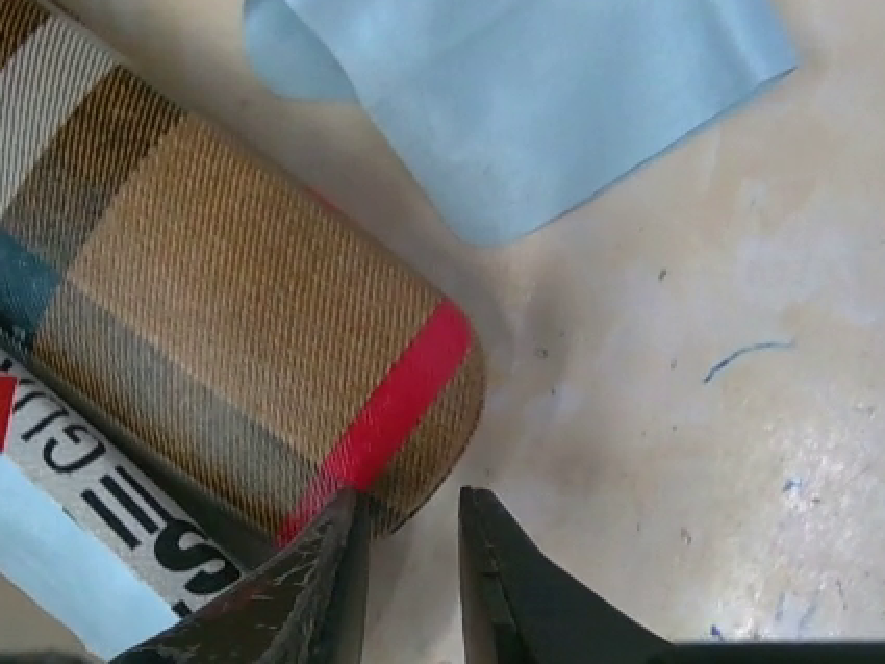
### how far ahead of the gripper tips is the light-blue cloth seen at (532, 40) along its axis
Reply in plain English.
To be level with the light-blue cloth seen at (532, 40), the gripper must still advance 6.9 cm.

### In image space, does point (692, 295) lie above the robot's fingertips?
Yes.

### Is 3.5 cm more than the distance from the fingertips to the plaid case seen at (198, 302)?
no

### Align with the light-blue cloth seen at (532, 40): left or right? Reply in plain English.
Aligning the TCP with the light-blue cloth seen at (532, 40) requires a shift to the right.

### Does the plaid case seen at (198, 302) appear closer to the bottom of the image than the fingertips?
No.

